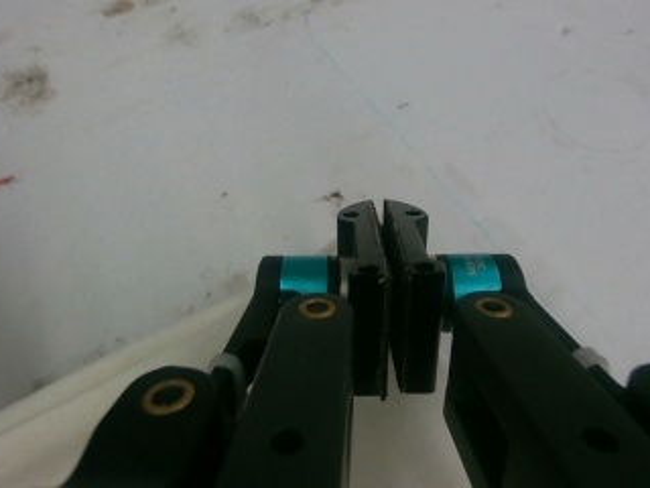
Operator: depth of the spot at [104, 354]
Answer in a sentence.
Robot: The spot at [104, 354] lies at roughly 14.6 cm from the camera.
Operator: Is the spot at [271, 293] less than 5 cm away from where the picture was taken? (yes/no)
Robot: No
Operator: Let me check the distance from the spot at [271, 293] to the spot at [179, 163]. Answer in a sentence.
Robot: The spot at [179, 163] lies at a distance from the spot at [271, 293] of about 11.8 cm.
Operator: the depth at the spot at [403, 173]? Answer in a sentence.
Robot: The spot at [403, 173] sits 17.9 cm from the camera.
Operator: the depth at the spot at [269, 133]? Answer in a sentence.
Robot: The estimated depth of the spot at [269, 133] from the camera is 19.1 cm.
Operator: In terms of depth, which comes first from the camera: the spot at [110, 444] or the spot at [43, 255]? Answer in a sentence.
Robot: In the comparison between the spot at [110, 444] and the spot at [43, 255], the closer to the camera is the spot at [110, 444].
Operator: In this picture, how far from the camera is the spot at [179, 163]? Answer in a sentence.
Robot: As far as I can tell, the spot at [179, 163] is 18.4 cm from the camera.
